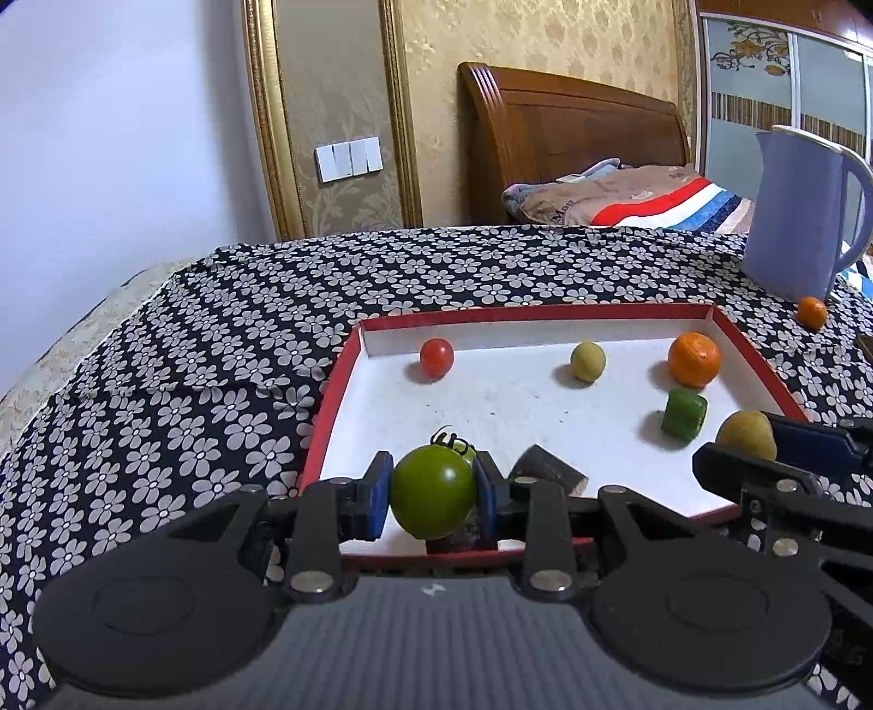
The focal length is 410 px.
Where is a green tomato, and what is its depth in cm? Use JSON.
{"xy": [431, 481], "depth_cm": 13.0}
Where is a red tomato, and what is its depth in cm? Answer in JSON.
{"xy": [437, 356], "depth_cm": 29.8}
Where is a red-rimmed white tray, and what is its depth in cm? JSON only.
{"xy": [510, 392], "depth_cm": 28.9}
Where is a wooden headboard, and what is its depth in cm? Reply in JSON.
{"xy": [540, 126], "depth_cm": 117.7}
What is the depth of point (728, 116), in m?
2.203
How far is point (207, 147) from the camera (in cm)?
75.5
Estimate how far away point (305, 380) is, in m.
0.315
